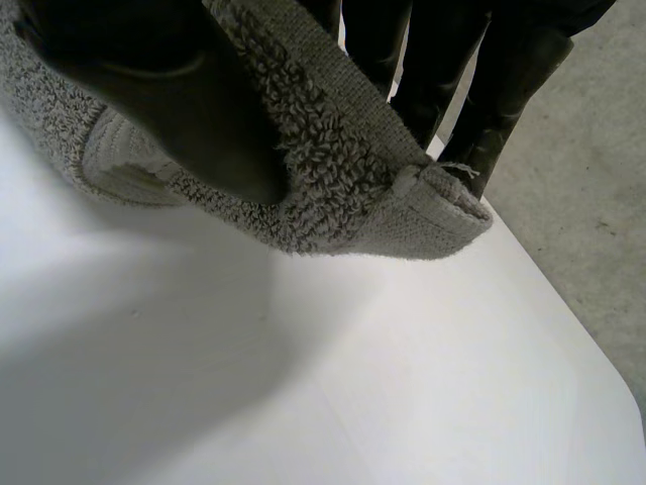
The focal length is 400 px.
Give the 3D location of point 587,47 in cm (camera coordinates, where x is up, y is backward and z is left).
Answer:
(26.3, -54.1, -36.9)

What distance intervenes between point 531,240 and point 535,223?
0.092ft

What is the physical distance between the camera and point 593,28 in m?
0.535

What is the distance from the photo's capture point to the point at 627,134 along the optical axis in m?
0.534

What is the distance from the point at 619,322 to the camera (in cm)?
57.7

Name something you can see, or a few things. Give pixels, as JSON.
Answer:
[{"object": "table", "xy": [303, 383]}, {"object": "towel", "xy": [343, 172]}]

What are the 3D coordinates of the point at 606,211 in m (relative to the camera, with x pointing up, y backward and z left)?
(0.039, -0.563, -0.409)

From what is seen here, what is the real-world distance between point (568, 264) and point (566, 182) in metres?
0.124

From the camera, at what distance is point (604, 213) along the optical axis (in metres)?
0.565

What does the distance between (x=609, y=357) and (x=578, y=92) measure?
391 millimetres

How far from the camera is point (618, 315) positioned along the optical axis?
576 millimetres

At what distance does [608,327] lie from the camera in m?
0.587

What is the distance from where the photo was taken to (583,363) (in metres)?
0.512

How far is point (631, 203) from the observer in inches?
21.46
